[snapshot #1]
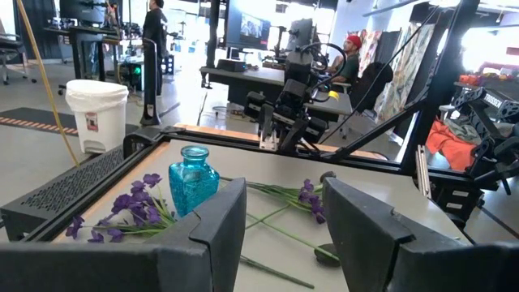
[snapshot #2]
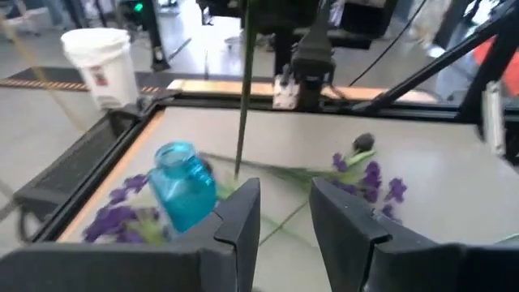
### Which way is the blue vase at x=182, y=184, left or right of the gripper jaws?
left

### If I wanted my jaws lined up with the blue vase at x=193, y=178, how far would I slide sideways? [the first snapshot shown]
12 cm to the left

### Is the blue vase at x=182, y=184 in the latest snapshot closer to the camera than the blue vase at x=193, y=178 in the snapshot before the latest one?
yep

